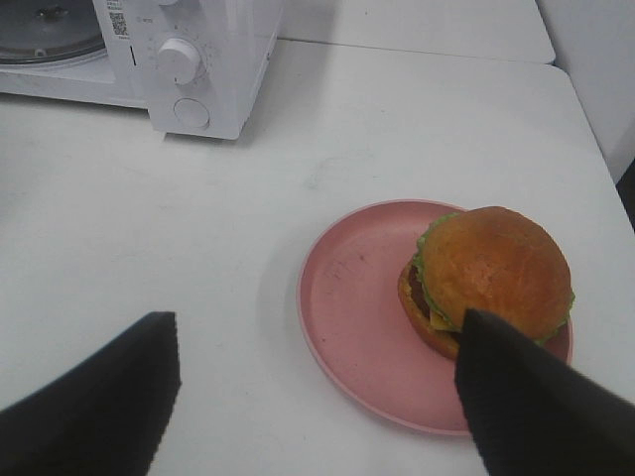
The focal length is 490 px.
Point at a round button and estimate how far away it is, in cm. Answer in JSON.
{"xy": [192, 114], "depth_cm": 50.5}
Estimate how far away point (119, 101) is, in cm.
50.9
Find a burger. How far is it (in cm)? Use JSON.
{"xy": [486, 258], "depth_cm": 32.9}
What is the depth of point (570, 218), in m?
0.49
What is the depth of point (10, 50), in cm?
54.8
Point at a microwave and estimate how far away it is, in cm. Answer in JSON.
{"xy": [184, 59], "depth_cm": 44.1}
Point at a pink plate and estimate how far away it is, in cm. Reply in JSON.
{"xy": [362, 341], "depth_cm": 38.5}
